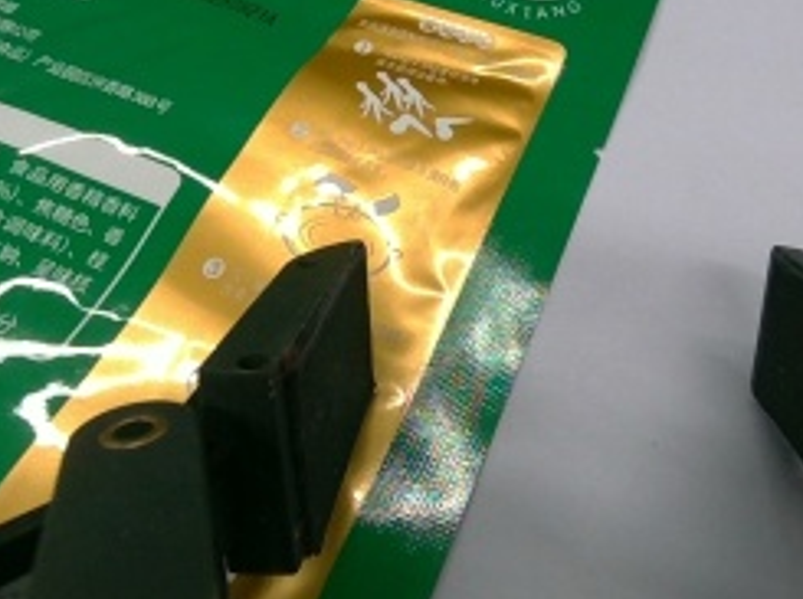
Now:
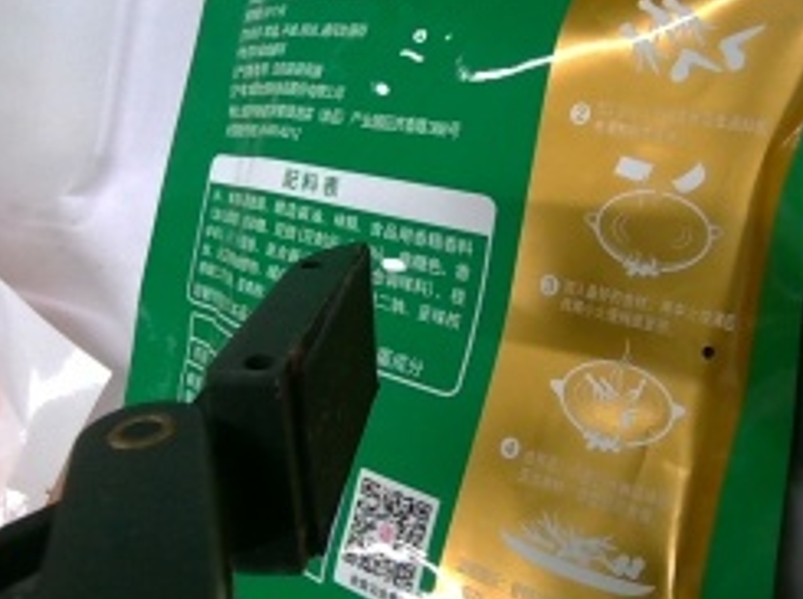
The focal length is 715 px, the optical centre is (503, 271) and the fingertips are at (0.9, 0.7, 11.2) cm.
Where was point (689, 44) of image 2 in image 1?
[412, 112]
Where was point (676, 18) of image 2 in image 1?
[406, 93]
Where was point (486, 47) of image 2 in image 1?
[223, 54]
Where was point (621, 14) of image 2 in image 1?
[359, 75]
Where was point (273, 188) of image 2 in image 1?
out of view
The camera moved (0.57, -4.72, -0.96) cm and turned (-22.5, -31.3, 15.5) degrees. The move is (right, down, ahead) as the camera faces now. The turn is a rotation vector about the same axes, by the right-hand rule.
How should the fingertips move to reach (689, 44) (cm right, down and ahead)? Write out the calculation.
Match in image 1: (412, 112)
Lens distortion: small
With the camera's turn undone = (412, 112) rotated by (22.5, 31.3, -15.5) degrees = (744, -281)
Disparity in y = -281 - 44 = -325 px
Pixels from centre = -281 - 271 = -552 px
Depth = (focal length * move down - pixels from centre * move ahead) / disparity = (715 * (-4.72) - (-552) * (-0.96)) / (-325) = (-3374.8 - 529.92) / (-325) = -3904.72 / (-325) = 12.0 cm
Right of the camera = (x - centre x) * depth / focal length = (689 - 503) * 12.0 / 715 = 3.1 cm
Down from the camera = (y - centre y) * depth / focal length = (44 - 271) * 12.0 / 715 = -3.8 cm
From the fingertips = (right, down, depth) - fingertips = (3.1, -3.8, 12.0) - (0.9, 0.7, 11.2) = (2.2, -4.5, 0.8) cm
Is that point where the fingertips would close? no
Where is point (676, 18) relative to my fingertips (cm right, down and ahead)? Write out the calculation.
Match in image 1: (406, 93)
Lens distortion: small
With the camera's turn undone = (406, 93) rotated by (22.5, 31.3, -15.5) degrees = (730, -304)
Disparity in y = -304 - 18 = -322 px
Pixels from centre = -304 - 271 = -575 px
Depth = (focal length * move down - pixels from centre * move ahead) / disparity = (715 * (-4.72) - (-575) * (-0.96)) / (-322) = (-3374.8 - 552) / (-322) = -3926.8 / (-322) = 12.2 cm
Right of the camera = (x - centre x) * depth / focal length = (676 - 503) * 12.2 / 715 = 3.0 cm
Down from the camera = (y - centre y) * depth / focal length = (18 - 271) * 12.2 / 715 = -4.3 cm
From the fingertips = (right, down, depth) - fingertips = (3.0, -4.3, 12.2) - (0.9, 0.7, 11.2) = (2.1, -5.0, 1.0) cm
Is that point where the fingertips would close? no
